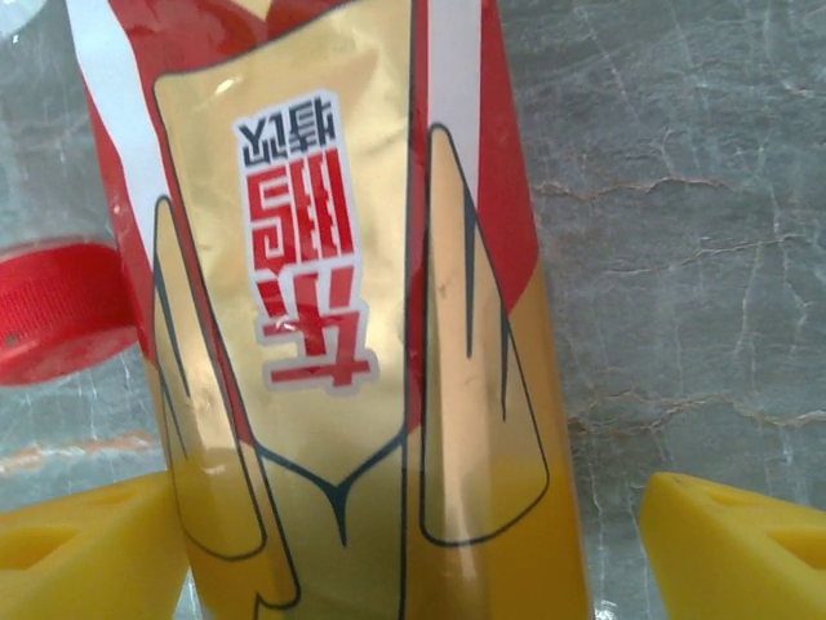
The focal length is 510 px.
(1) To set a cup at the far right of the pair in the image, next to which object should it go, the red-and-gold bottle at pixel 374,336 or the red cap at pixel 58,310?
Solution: the red-and-gold bottle
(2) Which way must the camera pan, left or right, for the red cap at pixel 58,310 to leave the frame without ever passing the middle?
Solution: right
